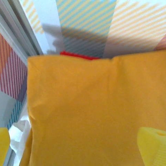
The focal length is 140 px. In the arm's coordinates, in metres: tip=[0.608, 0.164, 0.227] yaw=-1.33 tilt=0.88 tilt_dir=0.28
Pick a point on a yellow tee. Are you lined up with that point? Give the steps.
Yellow tee: pixel (101, 103)
Where the gripper would land, going straight down: (76, 140)
Offset right in the image ≈ 0.039 m
Offset up in the image ≈ 0.050 m
Image right, in the arm's axes = (cos(yaw), sin(yaw)) = (cos(-1.33), sin(-1.33)) = (0.238, -0.971)
Image up, in the arm's axes = (-sin(yaw), cos(yaw)) = (0.971, 0.238)
Move = offset right × image right + offset up × image up = 0.039 × (0.238, -0.971) + 0.050 × (0.971, 0.238) = (0.058, -0.026) m
Target = tip + move = (0.608, 0.164) + (0.058, -0.026) = (0.666, 0.138) m
Length of the move = √(0.058² + (-0.026)²) = 0.064 m
Lined up (within 0.02 m)? 0.064 ≥ 0.02, so no
